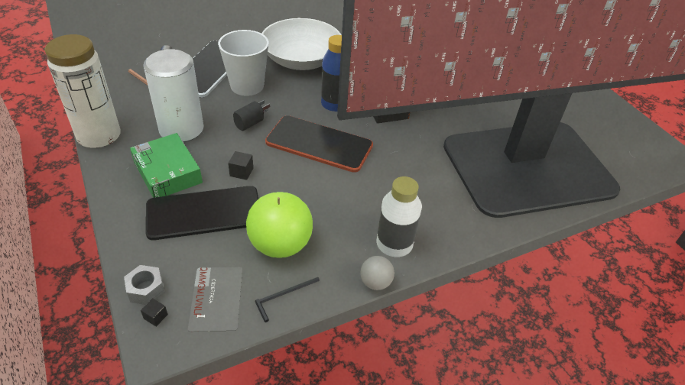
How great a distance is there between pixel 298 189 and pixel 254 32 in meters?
0.296

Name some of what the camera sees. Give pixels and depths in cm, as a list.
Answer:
- can [174,93]: 75.8 cm
- hex key [279,294]: 64.3 cm
- ball [377,273]: 63.3 cm
- jar [82,90]: 73.1 cm

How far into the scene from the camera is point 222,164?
79.6cm

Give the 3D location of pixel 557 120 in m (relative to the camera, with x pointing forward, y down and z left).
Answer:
(0.775, -0.101, -0.300)

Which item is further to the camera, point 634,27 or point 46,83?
point 46,83

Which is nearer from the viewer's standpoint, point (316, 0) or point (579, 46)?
point (579, 46)

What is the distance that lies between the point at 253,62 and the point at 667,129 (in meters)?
2.155

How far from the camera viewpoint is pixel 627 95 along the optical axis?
2541 millimetres

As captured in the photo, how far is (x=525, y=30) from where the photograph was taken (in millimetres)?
637

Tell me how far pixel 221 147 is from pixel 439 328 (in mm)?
1056

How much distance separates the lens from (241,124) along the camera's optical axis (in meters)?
0.836

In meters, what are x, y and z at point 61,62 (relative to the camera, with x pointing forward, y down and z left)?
(0.699, -0.164, 0.353)

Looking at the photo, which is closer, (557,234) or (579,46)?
(579,46)

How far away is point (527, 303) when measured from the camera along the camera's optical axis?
1.722m

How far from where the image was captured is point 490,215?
2.453ft

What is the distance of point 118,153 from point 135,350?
32.5 cm

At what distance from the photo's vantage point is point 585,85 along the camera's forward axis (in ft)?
2.382

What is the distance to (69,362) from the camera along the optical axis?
1.511m
